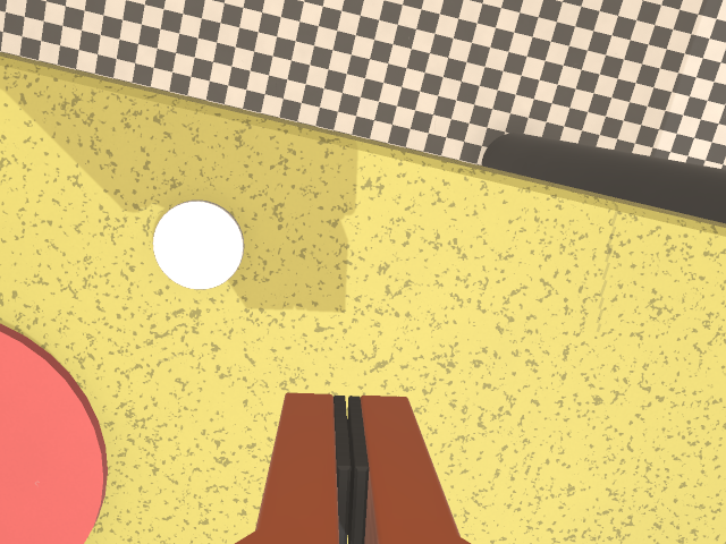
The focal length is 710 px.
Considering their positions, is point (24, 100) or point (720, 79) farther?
point (720, 79)

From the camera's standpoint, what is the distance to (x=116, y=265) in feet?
0.58

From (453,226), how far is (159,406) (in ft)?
0.30

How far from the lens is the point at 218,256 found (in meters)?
0.18

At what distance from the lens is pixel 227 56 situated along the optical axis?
97.9 cm

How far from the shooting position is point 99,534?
194 mm

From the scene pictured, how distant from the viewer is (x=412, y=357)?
0.613 ft

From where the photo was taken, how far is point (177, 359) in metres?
0.18

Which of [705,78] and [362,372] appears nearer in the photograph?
[362,372]

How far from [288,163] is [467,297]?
0.06 m

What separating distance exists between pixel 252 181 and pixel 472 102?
2.905ft

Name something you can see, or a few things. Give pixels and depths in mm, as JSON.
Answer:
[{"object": "coin", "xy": [199, 245], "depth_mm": 175}]

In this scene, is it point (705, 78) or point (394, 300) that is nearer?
point (394, 300)

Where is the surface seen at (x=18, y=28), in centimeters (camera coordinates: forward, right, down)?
(95.4, -47.4, -33.5)

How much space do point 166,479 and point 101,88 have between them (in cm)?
10.4

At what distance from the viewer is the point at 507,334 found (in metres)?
0.19

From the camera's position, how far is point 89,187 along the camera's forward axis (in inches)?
6.76

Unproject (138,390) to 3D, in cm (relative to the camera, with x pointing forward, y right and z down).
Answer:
(18.5, -5.9, 3.1)
